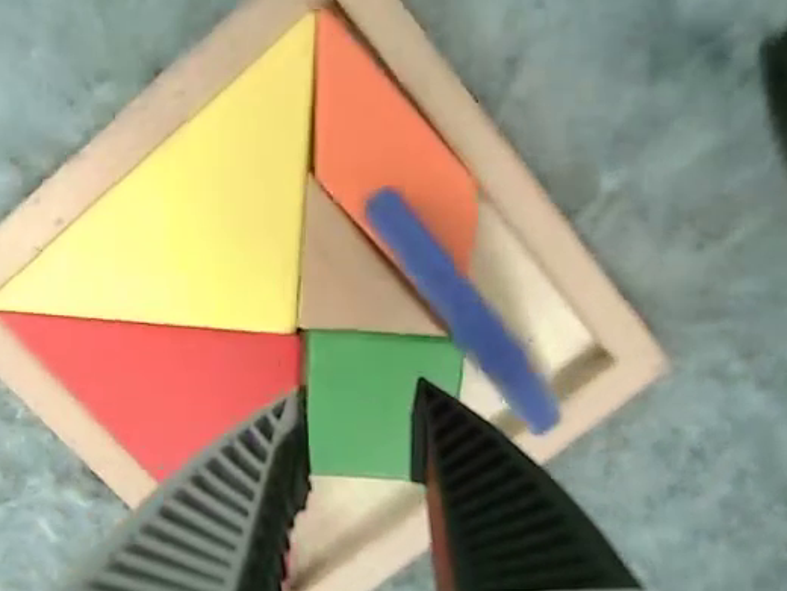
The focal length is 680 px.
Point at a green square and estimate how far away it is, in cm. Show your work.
Position in the image: (379, 393)
Edge pixels: (376, 477), (384, 334)
Apparent span = √((384 − 376)² + (477 − 334)²) = 143 px
True span ≈ 3.4 cm
Distance from the camera = focal length × true span ÷ apparent span = 680 × 3.4 ÷ 143 = 16.2 cm
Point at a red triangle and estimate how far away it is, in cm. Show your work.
Position in the image: (156, 378)
Edge pixels: (139, 464), (150, 326)
Apparent span = √((150 − 139)² + (464 − 326)²) = 138 px
True span ≈ 3.4 cm
Distance from the camera = focal length × true span ÷ apparent span = 680 × 3.4 ÷ 138 = 16.8 cm
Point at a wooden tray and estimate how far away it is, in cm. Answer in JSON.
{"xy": [571, 279], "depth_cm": 15.6}
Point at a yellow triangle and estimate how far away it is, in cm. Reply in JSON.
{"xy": [202, 218], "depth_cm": 15.2}
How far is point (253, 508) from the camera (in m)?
0.095
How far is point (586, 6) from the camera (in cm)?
14.7
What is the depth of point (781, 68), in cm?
13.1
